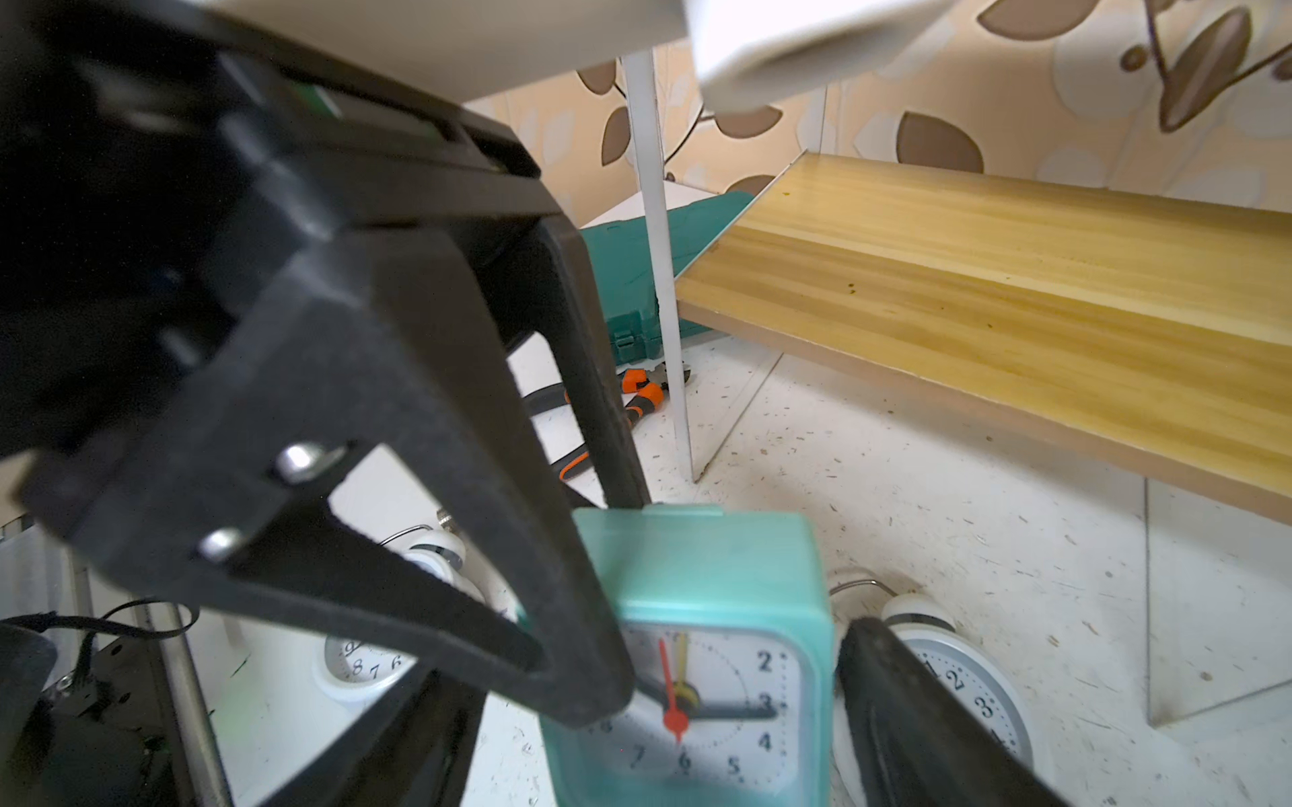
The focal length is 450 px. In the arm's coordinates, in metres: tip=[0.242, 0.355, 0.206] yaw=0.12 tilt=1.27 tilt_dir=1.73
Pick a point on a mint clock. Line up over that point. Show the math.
Mint clock: at (710, 578)
Spot straight below the gripper: (659, 652)
Offset right in the image ≈ 0.012 m
Offset up in the image ≈ 0.006 m
Image right, in the arm's axes = (cos(yaw), sin(yaw)) = (cos(0.12), sin(0.12)) = (0.993, 0.120)
Image up, in the arm's axes = (-sin(yaw), cos(yaw)) = (-0.120, 0.993)
Move = offset right × image right + offset up × image up = 0.012 × (0.993, 0.120) + 0.006 × (-0.120, 0.993) = (0.011, 0.007) m
Goal = tip + move = (0.242, 0.355) + (0.011, 0.007) = (0.253, 0.362) m
Length of the move = √(0.011² + 0.007²) = 0.013 m
Lined up already (within 0.02 m)? 0.013 < 0.02, so yes
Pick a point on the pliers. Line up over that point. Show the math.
Pliers: at (648, 382)
Spot straight below the gripper: (659, 652)
Offset right in the image ≈ -0.032 m
Offset up in the image ≈ 0.275 m
Image right, in the arm's axes = (cos(yaw), sin(yaw)) = (cos(0.12), sin(0.12)) = (0.993, 0.120)
Image up, in the arm's axes = (-sin(yaw), cos(yaw)) = (-0.120, 0.993)
Move = offset right × image right + offset up × image up = -0.032 × (0.993, 0.120) + 0.275 × (-0.120, 0.993) = (-0.065, 0.269) m
Goal = tip + move = (0.242, 0.355) + (-0.065, 0.269) = (0.177, 0.624) m
Length of the move = √((-0.065)² + 0.269²) = 0.277 m
Lined up already (within 0.02 m)? 0.277 ≥ 0.02, so no
